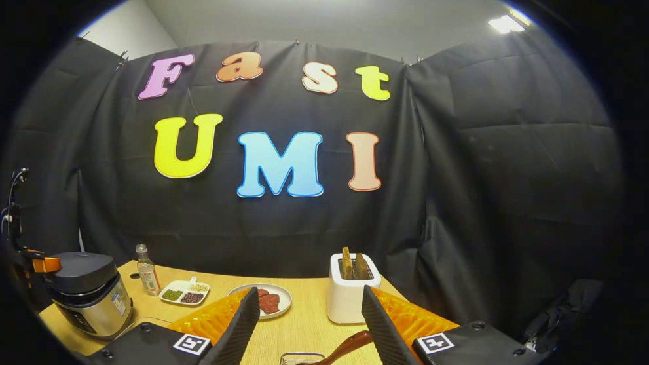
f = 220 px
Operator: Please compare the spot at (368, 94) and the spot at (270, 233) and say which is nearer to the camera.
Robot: spot at (270, 233)
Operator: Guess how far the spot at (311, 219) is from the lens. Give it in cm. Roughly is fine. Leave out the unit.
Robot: 94
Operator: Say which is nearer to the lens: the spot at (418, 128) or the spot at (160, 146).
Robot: spot at (160, 146)
